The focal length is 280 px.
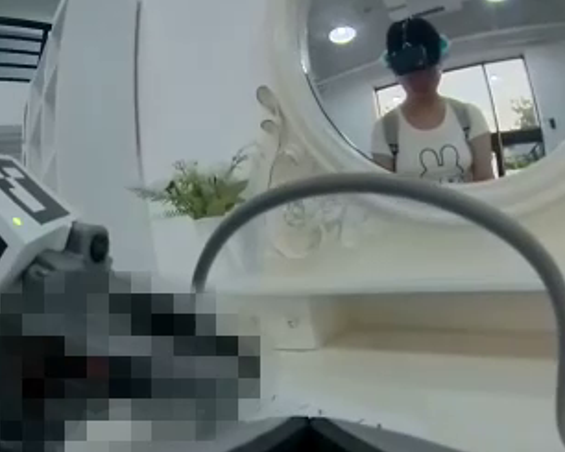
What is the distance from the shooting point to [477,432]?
127 mm

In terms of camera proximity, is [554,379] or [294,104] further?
[294,104]

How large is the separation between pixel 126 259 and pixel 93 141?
1.184ft

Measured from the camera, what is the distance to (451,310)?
30.5 centimetres

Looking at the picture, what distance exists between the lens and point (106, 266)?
0.162 metres

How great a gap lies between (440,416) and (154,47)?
43.16 inches

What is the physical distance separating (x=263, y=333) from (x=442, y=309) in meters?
0.241

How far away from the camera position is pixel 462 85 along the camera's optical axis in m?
0.338

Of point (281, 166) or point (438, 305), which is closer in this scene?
point (438, 305)

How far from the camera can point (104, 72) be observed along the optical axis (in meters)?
0.791

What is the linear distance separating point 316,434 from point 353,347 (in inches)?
10.03

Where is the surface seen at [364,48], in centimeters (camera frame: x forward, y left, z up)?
(42.0, -12.7, 29.6)

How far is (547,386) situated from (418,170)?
305 mm

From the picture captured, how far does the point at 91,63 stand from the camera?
0.759 m

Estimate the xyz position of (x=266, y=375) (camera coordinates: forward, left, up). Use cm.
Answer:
(28.1, 2.0, -16.6)

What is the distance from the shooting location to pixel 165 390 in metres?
0.112

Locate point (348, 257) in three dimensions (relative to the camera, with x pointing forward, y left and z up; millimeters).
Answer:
(405, -98, -46)

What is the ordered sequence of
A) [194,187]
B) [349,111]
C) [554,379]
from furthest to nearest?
[194,187] > [349,111] > [554,379]

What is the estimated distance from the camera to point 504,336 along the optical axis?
0.245 meters

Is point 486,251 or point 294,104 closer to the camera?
point 486,251

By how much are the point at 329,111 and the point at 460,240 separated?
0.289m

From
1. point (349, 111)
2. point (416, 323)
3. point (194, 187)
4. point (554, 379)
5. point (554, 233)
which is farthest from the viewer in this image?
point (194, 187)

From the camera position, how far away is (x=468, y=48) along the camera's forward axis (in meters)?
0.327
